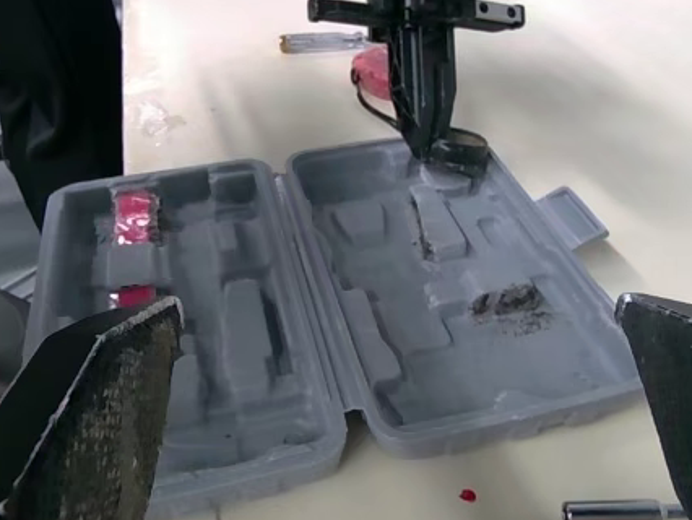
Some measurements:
**Okay, the surface at (546, 228) versus the surface at (525, 127): which one's closer to the camera?**
The surface at (546, 228)

**In three-dimensional space, how far apart are the surface at (546, 228) and the surface at (499, 324)? Round it.**
7 cm

**Depth-wise, the surface at (601, 509) or the surface at (96, 473): which comes first?**
The surface at (96, 473)

**Distance of the surface at (242, 54) from camera < 70 cm? Yes or no?**
Yes

**If I'm looking through this camera, how far away is the surface at (655, 150)? Round it.**
40 cm

**What is the distance between the camera and the surface at (499, 324)? Round it.**
28 cm

**Not the pixel distance, the real one: how far is the surface at (96, 473) from the surface at (525, 127)? Round it.**
39 cm

**How far is it from the surface at (655, 150) over to the surface at (242, 54)? Round it.**
32 cm

